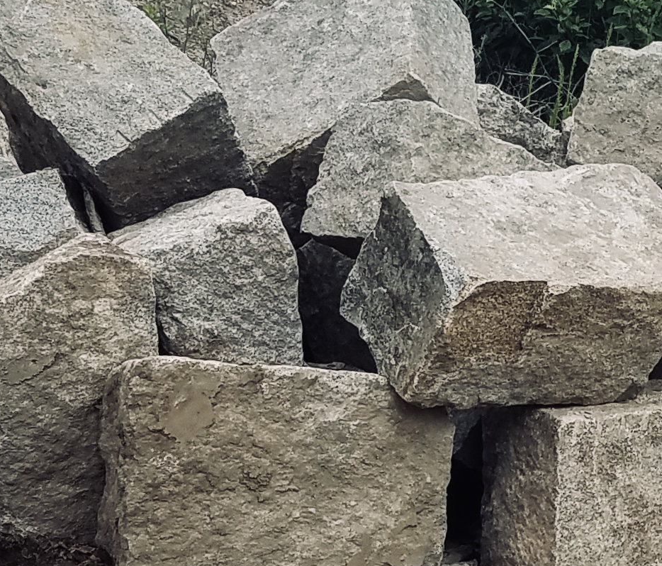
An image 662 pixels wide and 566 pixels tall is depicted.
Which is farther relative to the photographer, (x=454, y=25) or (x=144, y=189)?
(x=454, y=25)

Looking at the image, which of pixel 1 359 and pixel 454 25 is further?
pixel 454 25

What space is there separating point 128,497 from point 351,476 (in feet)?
1.65

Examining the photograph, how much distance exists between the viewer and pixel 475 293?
2367 millimetres

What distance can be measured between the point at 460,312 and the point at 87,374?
906 millimetres

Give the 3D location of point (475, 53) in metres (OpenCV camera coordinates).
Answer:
(0.81, -1.29, 6.36)

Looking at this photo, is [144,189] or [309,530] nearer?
[309,530]

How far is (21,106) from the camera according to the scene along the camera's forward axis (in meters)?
3.14

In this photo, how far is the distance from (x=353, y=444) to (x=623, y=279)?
711 mm

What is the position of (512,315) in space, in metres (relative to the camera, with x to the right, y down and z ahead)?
(0.39, 0.07, 2.43)

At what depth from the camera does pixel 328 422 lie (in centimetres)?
255

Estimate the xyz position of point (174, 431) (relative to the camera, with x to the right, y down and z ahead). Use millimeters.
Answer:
(-344, 325, 2470)

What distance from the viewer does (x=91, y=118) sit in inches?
119

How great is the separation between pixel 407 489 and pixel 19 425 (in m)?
0.92

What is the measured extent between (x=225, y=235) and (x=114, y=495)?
682 millimetres

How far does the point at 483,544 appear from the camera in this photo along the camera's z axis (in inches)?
112

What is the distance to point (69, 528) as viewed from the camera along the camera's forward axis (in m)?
2.76

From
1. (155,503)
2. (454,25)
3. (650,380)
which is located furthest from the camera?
(454,25)

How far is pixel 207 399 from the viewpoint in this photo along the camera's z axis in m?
2.49

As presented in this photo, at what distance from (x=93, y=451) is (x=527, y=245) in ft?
3.77

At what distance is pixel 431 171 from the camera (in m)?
2.99

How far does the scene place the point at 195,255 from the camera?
2778 mm

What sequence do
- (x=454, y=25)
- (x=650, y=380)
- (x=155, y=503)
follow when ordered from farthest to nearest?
(x=454, y=25), (x=650, y=380), (x=155, y=503)
